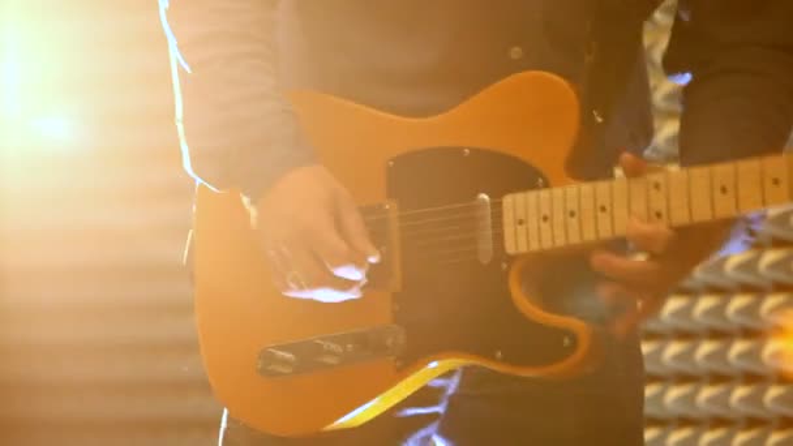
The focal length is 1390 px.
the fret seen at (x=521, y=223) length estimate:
0.06 meters
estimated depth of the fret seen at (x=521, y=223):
1.35 meters
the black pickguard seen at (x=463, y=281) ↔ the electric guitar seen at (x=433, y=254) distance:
0.04 meters
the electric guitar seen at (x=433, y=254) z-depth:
1.40 meters
